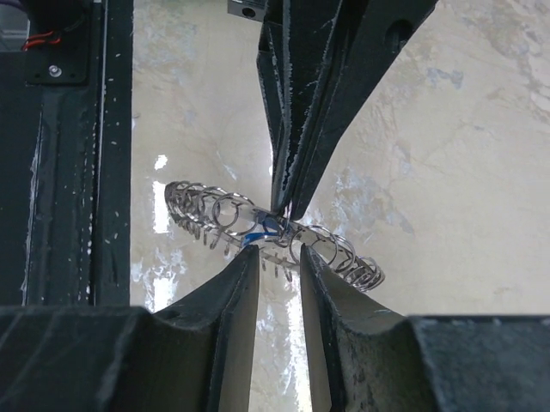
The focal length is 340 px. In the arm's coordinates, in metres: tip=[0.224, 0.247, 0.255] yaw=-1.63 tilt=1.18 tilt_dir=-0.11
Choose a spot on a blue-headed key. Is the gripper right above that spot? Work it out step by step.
Blue-headed key: at (260, 234)
Where the gripper would land: (253, 290)
Gap right in the picture ≈ -0.008 m, ignoring height (the point only appears right of the landing spot because of the viewpoint)
Gap up in the picture ≈ 0.010 m
Picture right, in the arm's axes = (cos(yaw), sin(yaw)) = (cos(-1.63), sin(-1.63)) = (-0.059, -0.998)
Picture up, in the arm's axes = (-sin(yaw), cos(yaw)) = (0.998, -0.059)
Move = gap right × picture right + gap up × picture up = -0.008 × (-0.059, -0.998) + 0.010 × (0.998, -0.059) = (0.010, 0.007) m
Goal = tip + move = (0.224, 0.247) + (0.010, 0.007) = (0.234, 0.254) m
Distance to move = √(0.010² + 0.007²) = 0.012 m
Lined up (within 0.02 m)? 0.012 < 0.02, so yes
